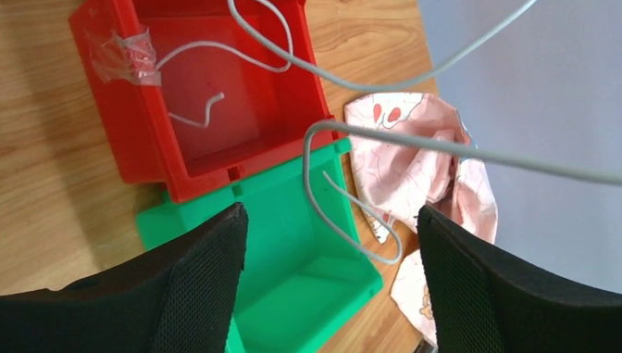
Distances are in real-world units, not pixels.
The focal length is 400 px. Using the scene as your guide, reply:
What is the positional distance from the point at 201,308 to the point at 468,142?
40.4 centimetres

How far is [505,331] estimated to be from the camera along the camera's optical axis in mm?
74

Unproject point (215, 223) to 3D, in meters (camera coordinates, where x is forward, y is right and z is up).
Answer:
(0.124, -0.029, -0.014)

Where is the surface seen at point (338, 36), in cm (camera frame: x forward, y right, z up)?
(41.5, 2.9, 14.7)

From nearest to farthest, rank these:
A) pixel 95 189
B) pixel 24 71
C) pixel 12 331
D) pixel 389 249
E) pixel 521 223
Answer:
pixel 12 331 → pixel 24 71 → pixel 95 189 → pixel 389 249 → pixel 521 223

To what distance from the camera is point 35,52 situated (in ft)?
0.728

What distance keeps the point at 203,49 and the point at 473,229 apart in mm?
377

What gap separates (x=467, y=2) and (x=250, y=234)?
18.67 inches

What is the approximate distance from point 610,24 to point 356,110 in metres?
0.350

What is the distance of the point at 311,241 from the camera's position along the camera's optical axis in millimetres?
367

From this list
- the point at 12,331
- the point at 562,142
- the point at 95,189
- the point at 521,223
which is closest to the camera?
the point at 12,331

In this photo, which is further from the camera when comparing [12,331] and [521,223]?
[521,223]

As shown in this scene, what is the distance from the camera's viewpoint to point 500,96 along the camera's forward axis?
0.585 metres

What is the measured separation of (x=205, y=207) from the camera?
20.4 cm

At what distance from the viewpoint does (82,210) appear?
0.236m

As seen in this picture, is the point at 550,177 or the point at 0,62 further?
the point at 550,177

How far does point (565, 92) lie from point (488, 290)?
0.564 metres

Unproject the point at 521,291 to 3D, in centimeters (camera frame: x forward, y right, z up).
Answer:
(7.1, 3.8, -2.1)

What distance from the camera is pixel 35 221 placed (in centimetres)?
22.0

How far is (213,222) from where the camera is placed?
126 mm

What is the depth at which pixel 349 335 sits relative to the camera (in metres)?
0.406

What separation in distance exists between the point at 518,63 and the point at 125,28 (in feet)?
1.775
